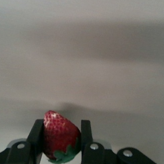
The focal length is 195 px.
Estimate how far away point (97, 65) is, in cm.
15.9
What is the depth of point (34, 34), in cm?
15.5
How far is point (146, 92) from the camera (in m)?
0.162
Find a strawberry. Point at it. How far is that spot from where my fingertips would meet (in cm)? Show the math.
Where the fingertips would meet: pixel (63, 131), depth ≈ 16.4 cm
Strawberry: pixel (59, 136), depth ≈ 13.5 cm
Forward = object depth - fingertip depth = 13.5 - 16.4 = -2.9 cm
Right of the fingertips ≈ -0.1 cm
Down from the fingertips ≈ -0.7 cm
Straight-line distance = sqrt(forward^2 + right^2 + down^2) = sqrt((-2.9)^2 + (-0.1)^2 + (-0.7)^2) = 3.0 cm
